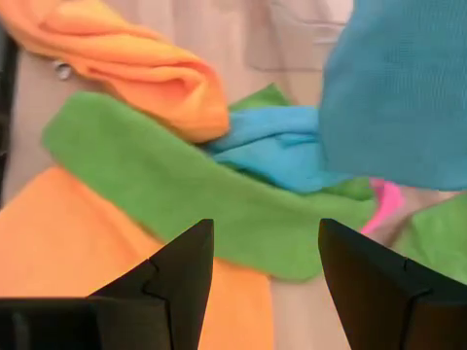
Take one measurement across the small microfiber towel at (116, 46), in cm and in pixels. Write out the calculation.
Actual size ≈ 7.8 cm
Endpoints: (97, 79), (129, 24)
Size in the image = √((129 − 97)² + (79 − 24)²) = 64 px
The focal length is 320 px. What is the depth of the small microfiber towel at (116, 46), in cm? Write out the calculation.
Depth = focal length × actual size / size in the image = 320 × 7.8 / 64 = 39.0 cm
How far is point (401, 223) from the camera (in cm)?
34.8
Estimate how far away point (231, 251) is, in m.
0.305
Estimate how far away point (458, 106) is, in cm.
18.5
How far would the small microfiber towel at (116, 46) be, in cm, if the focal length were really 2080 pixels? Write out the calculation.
Depth = focal length × actual size / size in the image = 2080 × 7.8 / 64 = 253.5 cm
